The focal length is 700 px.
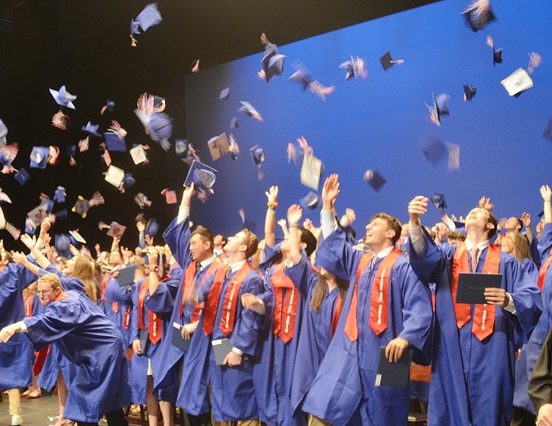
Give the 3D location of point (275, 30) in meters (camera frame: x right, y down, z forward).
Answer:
(-0.01, -2.64, 10.09)

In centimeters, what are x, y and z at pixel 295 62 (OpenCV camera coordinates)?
(28, -215, 998)

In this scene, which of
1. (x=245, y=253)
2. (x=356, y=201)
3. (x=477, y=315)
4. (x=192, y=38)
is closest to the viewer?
(x=477, y=315)

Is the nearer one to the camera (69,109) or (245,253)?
(245,253)

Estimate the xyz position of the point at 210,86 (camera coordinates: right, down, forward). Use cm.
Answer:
(-105, -204, 1133)

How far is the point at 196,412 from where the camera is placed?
5210 mm

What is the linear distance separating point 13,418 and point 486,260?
5.02 meters

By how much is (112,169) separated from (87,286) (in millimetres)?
2604

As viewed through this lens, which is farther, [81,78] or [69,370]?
[81,78]

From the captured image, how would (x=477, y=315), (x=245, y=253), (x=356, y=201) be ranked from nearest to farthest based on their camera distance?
(x=477, y=315), (x=245, y=253), (x=356, y=201)

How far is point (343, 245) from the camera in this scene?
177 inches

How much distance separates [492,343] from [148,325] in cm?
300

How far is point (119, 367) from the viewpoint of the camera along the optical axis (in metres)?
6.02

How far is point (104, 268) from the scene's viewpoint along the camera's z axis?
8.69 m

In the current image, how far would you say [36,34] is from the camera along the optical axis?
1261 cm

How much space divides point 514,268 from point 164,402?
2.99 m

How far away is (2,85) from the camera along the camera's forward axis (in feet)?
42.7

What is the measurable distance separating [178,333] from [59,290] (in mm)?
1324

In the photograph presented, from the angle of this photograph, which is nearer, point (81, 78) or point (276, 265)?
point (276, 265)

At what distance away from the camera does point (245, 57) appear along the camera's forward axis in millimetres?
10669

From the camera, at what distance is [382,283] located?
4309mm

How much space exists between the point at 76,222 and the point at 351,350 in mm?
9618

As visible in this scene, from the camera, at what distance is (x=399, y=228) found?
4.58 m
